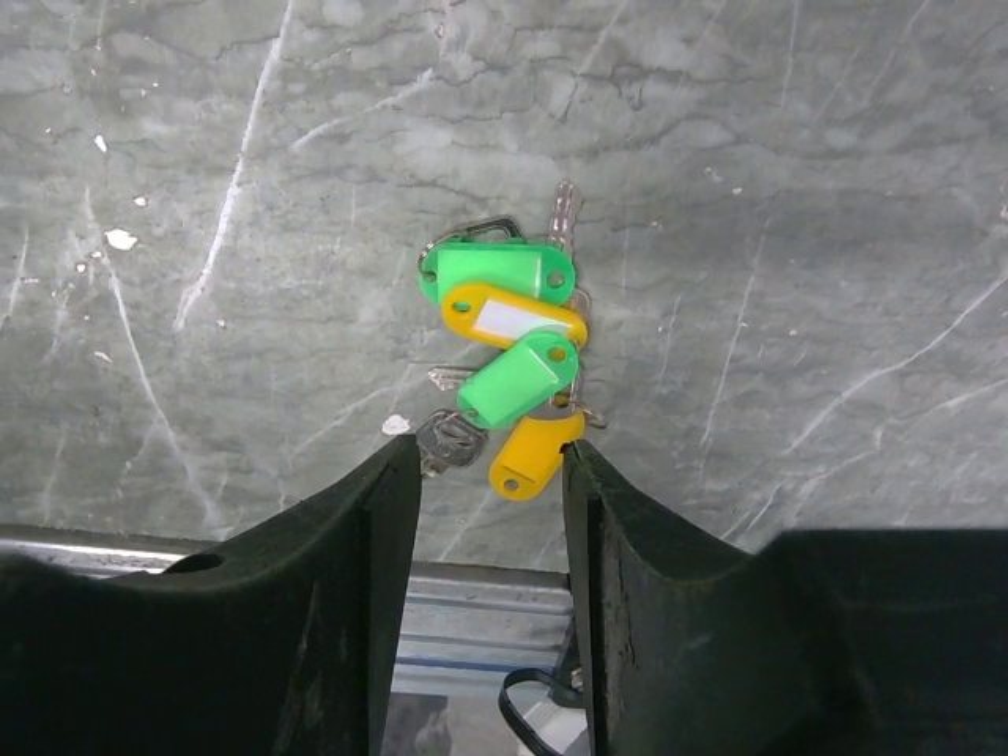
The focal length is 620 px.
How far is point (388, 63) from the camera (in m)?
0.166
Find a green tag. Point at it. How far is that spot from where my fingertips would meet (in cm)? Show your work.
Where the fingertips would meet: at (502, 443), depth ≈ 14.9 cm
Green tag: at (537, 369), depth ≈ 20.8 cm
Ahead = object depth - fingertip depth = 20.8 - 14.9 = 5.9 cm
Right of the fingertips ≈ 1.0 cm
Down from the fingertips ≈ -1.8 cm
Straight-line distance = √(ahead² + right² + down²) = √(5.9² + 1.0² + (-1.8)²) = 6.2 cm
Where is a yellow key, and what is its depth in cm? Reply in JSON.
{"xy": [495, 315], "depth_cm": 19.9}
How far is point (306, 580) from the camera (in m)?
0.068
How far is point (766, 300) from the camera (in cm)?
20.6
